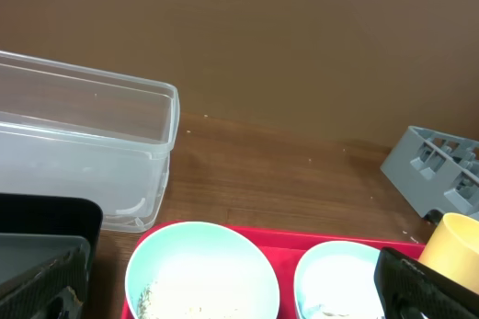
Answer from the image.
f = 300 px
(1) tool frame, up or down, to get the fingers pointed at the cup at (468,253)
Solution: down
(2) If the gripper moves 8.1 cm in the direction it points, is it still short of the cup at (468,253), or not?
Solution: yes
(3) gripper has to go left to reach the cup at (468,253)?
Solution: no
